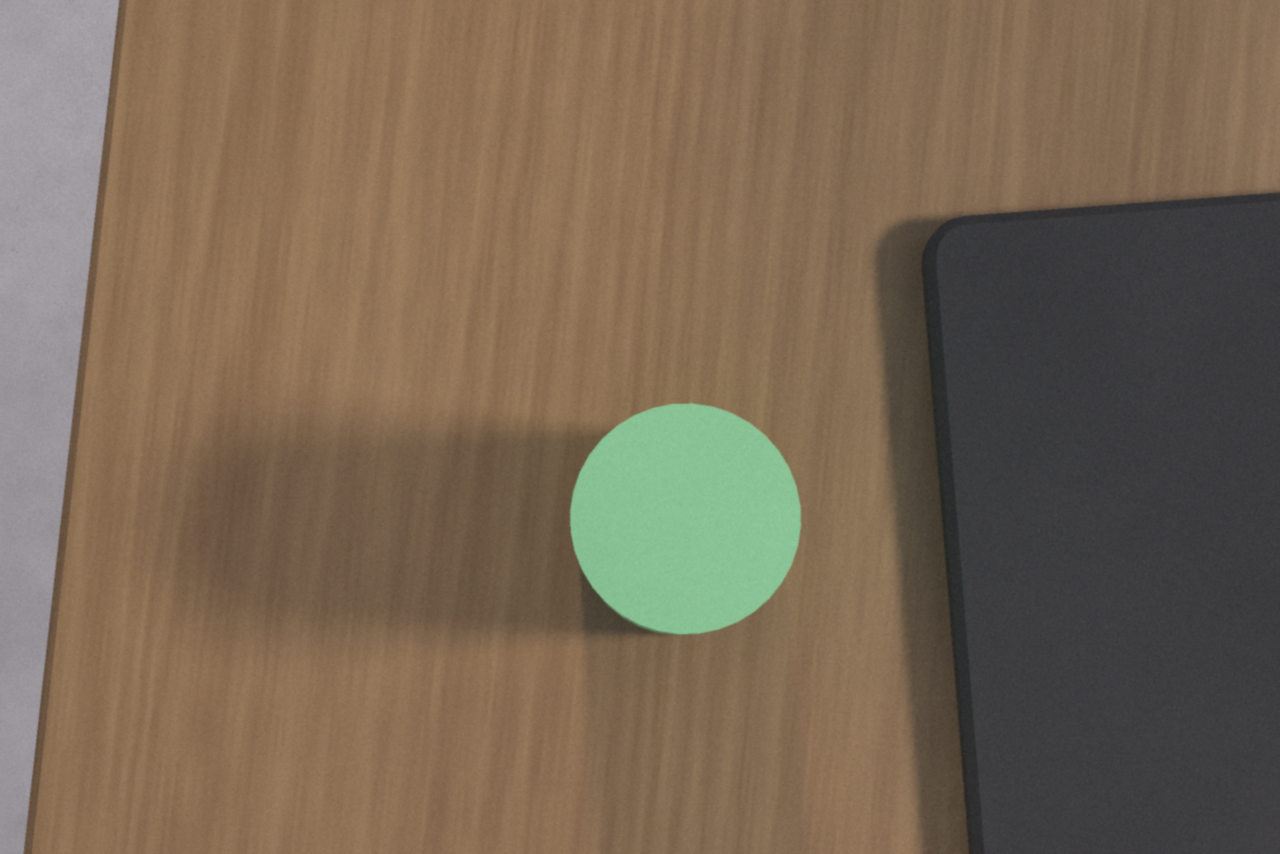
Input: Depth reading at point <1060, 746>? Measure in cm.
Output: 61.5 centimetres
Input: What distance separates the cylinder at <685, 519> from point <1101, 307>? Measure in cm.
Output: 11.2 centimetres
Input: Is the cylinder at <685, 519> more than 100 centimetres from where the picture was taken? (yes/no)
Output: no
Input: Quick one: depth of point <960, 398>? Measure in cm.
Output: 62.0 centimetres
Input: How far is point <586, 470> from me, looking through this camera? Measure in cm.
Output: 55.6 centimetres
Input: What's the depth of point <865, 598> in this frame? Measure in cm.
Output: 62.9 centimetres
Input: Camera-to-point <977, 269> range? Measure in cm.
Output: 62.1 centimetres
